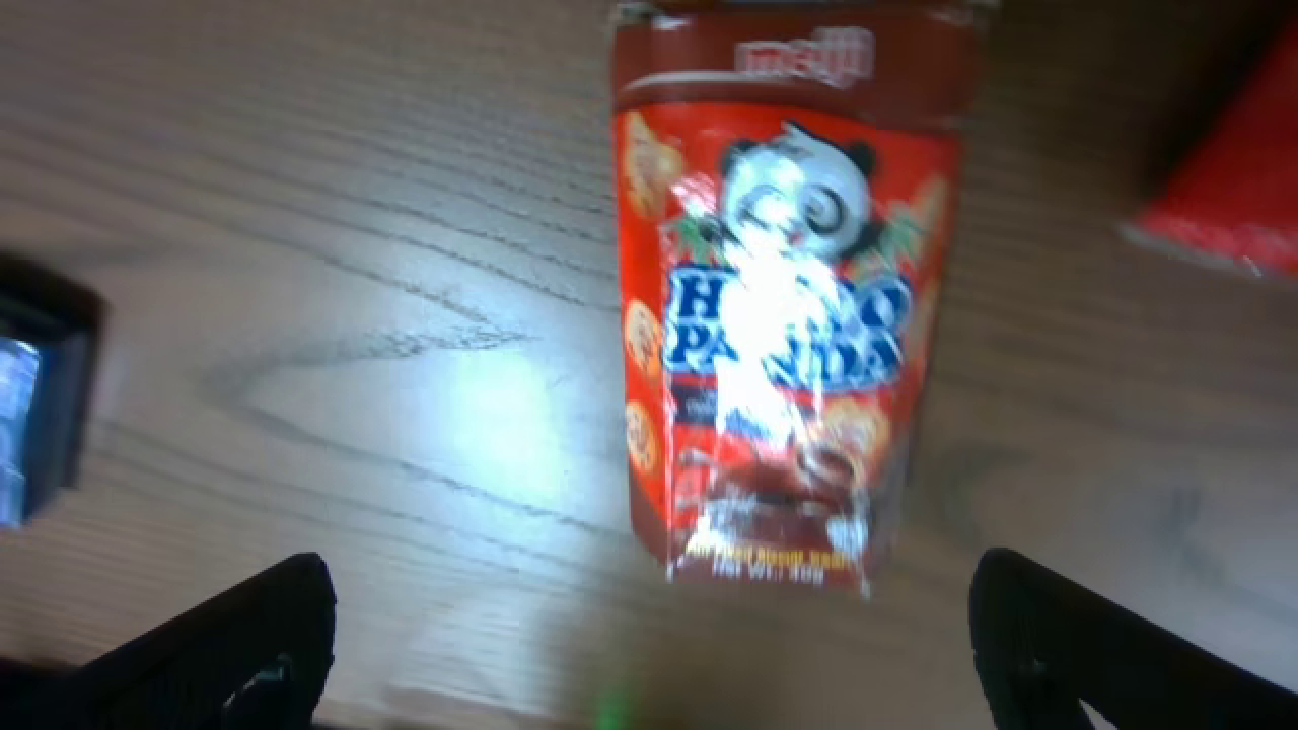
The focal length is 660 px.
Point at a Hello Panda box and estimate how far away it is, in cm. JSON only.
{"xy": [791, 102], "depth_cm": 12.8}
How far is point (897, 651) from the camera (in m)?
0.240
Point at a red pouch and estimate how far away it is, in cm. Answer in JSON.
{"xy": [1223, 215], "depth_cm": 15.3}
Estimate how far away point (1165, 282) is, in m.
0.181
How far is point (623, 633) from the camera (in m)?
0.246
